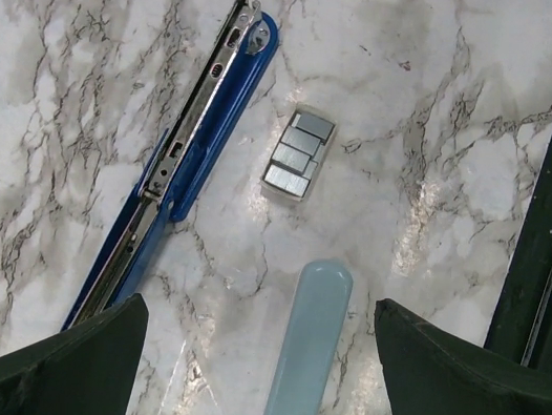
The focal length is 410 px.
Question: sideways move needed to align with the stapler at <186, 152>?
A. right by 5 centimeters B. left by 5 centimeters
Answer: B. left by 5 centimeters

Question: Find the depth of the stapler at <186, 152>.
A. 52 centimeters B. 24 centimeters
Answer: B. 24 centimeters

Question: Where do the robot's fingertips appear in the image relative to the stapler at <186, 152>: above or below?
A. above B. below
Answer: B. below

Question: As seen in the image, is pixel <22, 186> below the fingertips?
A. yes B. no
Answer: B. no

